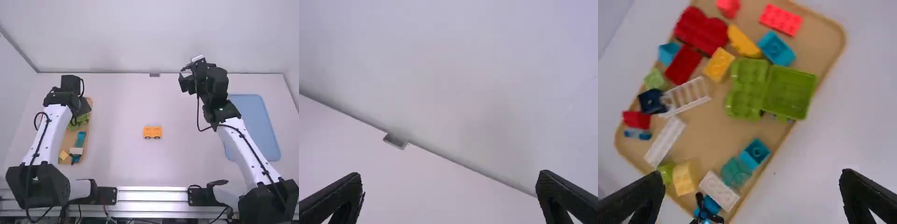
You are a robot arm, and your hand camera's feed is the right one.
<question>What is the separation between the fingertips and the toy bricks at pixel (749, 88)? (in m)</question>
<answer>From the fingertips, the distance to the toy bricks at pixel (749, 88) comes to 0.195 meters.</answer>
